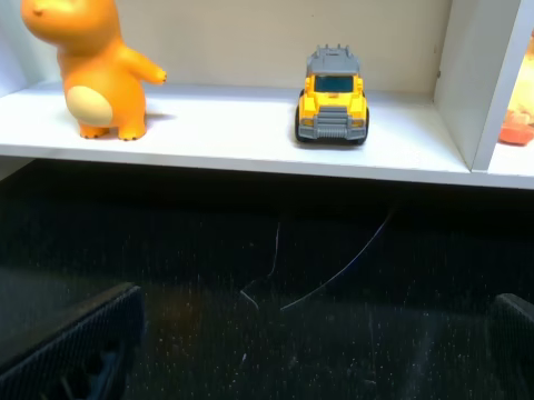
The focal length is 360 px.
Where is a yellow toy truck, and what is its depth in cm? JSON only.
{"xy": [333, 110], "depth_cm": 29.0}
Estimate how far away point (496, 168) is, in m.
0.288
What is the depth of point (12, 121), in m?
0.377
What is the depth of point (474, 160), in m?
0.281
